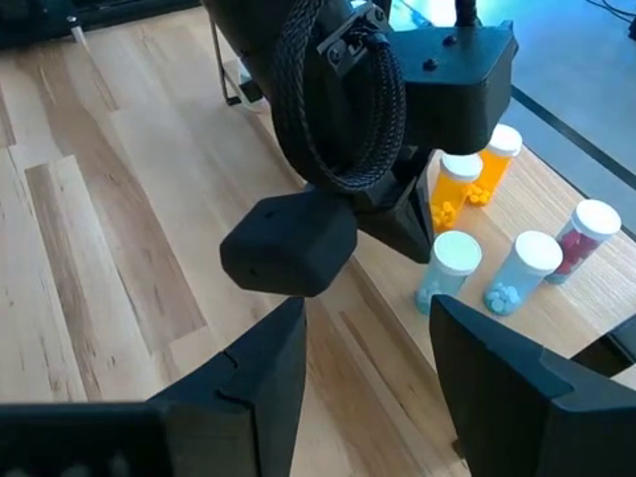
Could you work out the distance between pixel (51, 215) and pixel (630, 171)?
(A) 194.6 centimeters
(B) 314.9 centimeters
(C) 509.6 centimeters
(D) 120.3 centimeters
(A) 194.6 centimeters
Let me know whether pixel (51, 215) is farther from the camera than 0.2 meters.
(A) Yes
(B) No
(A) Yes
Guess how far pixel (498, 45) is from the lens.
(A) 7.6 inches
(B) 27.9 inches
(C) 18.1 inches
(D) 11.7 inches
(A) 7.6 inches
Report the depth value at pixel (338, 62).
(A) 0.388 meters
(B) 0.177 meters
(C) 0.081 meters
(B) 0.177 meters
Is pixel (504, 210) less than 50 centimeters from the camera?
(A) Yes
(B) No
(A) Yes
